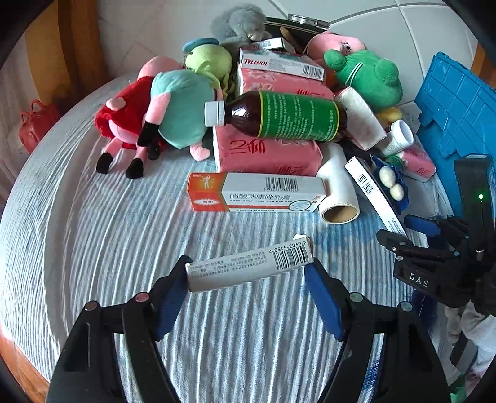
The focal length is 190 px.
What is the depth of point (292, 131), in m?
0.169
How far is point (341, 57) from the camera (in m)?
0.192
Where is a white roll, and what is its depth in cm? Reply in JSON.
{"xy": [338, 186], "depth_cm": 17.2}
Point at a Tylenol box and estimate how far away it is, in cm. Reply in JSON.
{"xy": [279, 64], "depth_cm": 18.7}
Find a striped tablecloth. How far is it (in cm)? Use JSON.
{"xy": [93, 248], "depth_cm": 15.3}
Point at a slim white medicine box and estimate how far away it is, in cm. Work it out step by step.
Pixel: (236, 274)
Opposite edges: (246, 252), (254, 281)
Apparent span = sqrt((254 - 246)**2 + (281 - 252)**2) = 30 px
Physical span ~ 1.6 cm
Depth = focal length * physical span / apparent span = 190 * 1.6 / 30 = 10.1 cm
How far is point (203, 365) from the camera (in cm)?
11.4
